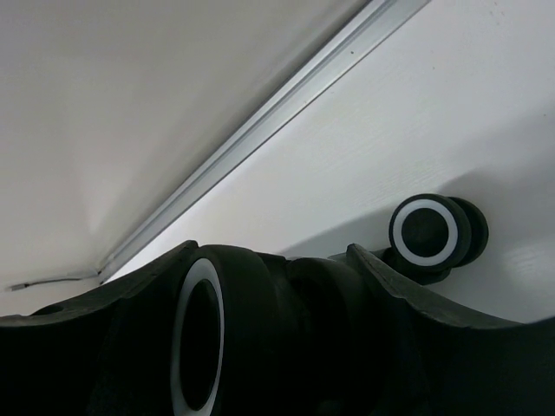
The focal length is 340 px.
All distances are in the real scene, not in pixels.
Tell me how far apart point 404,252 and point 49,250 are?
0.71 metres

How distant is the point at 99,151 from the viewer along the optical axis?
0.40 m

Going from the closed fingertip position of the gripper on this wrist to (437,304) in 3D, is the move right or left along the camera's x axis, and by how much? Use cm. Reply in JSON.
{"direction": "right", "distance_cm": 4.2}

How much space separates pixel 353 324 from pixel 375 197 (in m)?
0.23

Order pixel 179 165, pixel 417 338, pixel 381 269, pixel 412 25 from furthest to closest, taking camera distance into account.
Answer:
pixel 179 165, pixel 412 25, pixel 381 269, pixel 417 338

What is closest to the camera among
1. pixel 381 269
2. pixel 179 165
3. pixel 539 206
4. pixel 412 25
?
pixel 381 269

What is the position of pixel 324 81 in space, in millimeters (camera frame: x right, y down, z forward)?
(41, -128, 349)

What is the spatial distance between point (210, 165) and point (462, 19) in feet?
1.19

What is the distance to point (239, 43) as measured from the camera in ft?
1.02

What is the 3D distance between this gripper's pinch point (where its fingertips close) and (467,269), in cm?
18.2

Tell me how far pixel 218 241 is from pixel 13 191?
0.858ft

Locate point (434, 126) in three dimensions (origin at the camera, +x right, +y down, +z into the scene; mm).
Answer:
(118, -63, 270)

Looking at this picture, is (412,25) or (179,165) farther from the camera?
(179,165)

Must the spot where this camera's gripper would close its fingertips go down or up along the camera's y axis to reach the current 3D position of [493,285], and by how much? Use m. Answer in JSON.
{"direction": "down", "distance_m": 0.039}

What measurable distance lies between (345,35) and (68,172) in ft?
1.19

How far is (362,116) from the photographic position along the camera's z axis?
31.5 centimetres

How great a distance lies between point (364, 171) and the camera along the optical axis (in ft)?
1.03

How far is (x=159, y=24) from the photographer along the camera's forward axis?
261mm

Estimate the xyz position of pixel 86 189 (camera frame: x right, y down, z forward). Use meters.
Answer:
(-0.284, -0.023, 0.482)

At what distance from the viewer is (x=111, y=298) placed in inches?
3.26

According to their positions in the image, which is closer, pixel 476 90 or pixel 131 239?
pixel 476 90

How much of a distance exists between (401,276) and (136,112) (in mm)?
338

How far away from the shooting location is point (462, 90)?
0.25 meters

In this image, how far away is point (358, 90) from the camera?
0.32m

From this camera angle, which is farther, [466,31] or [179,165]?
[179,165]

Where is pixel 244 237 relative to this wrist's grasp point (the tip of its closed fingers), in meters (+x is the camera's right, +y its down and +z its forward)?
(-0.048, 0.023, 0.295)

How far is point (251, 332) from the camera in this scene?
85 mm
